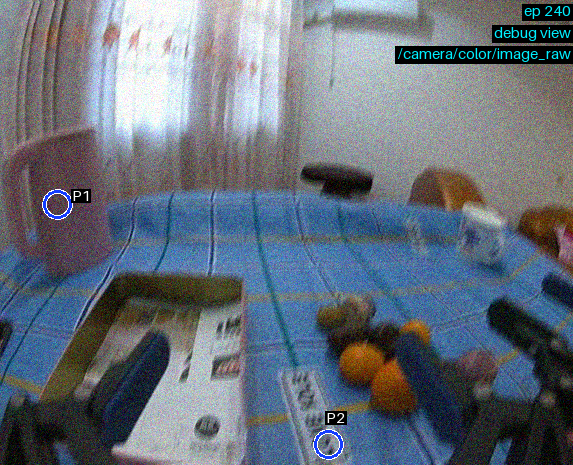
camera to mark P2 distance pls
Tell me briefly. Roughly 15.2 cm from the viewpoint.
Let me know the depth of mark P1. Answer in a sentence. The camera is 28.4 cm from mark P1.
